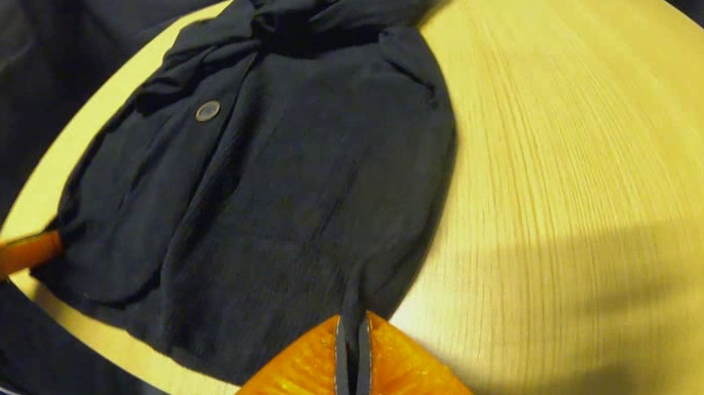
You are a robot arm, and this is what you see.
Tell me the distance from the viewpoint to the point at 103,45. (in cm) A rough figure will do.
81 cm

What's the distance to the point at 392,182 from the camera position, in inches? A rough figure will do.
7 in

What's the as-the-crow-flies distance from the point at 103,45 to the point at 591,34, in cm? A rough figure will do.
130 cm

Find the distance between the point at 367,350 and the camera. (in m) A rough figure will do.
0.11 m

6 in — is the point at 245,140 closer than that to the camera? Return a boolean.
false

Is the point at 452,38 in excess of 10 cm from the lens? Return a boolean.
true

